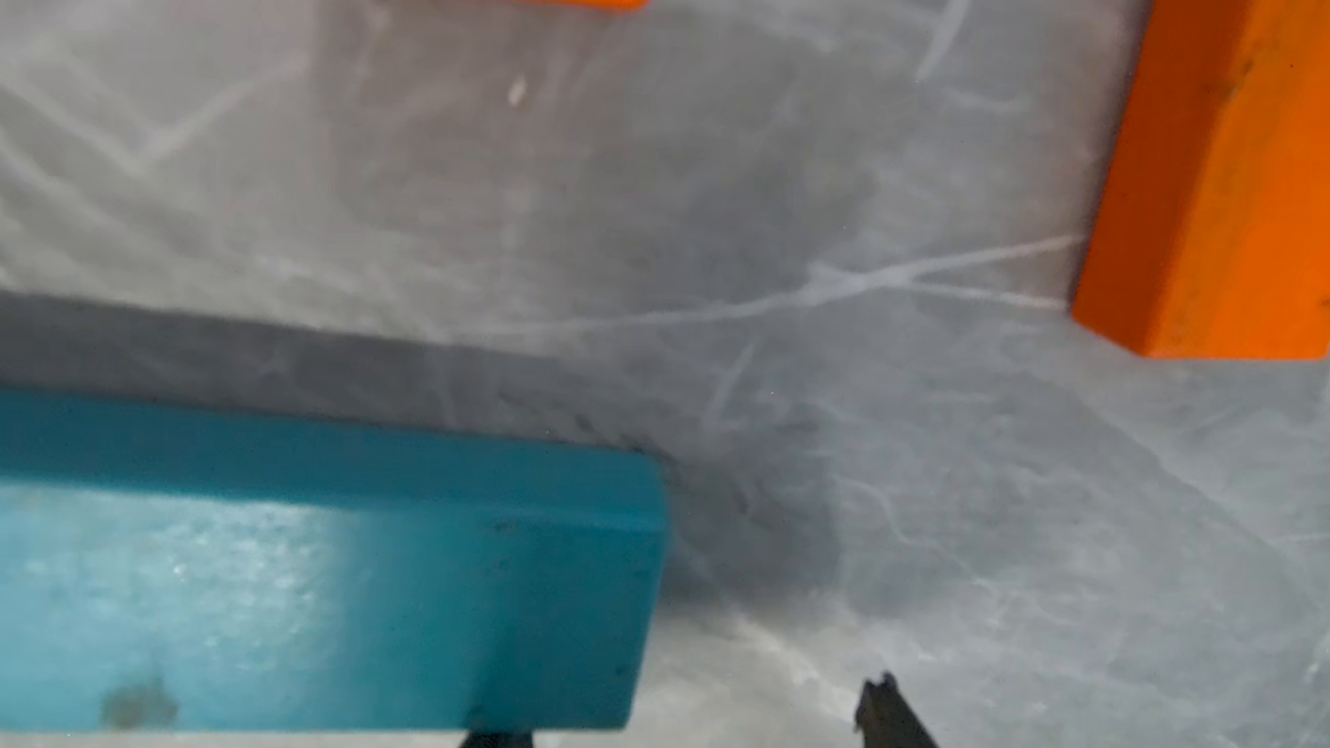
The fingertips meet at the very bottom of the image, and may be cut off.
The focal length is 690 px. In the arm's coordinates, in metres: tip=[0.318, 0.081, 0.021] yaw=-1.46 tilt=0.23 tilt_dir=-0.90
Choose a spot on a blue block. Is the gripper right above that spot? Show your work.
Blue block: pixel (14, 559)
Spot straight below the gripper: (691, 665)
Error right in the picture ≈ -0.067 m
Error up in the picture ≈ 0.040 m
Picture right, in the arm's axes = (cos(yaw), sin(yaw)) = (cos(-1.46), sin(-1.46)) = (0.111, -0.994)
Picture up, in the arm's axes = (-sin(yaw), cos(yaw)) = (0.994, 0.111)
Move = error right × picture right + error up × picture up = -0.067 × (0.111, -0.994) + 0.040 × (0.994, 0.111) = (0.032, 0.071) m
New position = tip + move = (0.318, 0.081) + (0.032, 0.071) = (0.350, 0.152) m
Length of the move = √(0.032² + 0.071²) = 0.078 m
Lined up (within 0.02 m)? 0.078 ≥ 0.02, so no
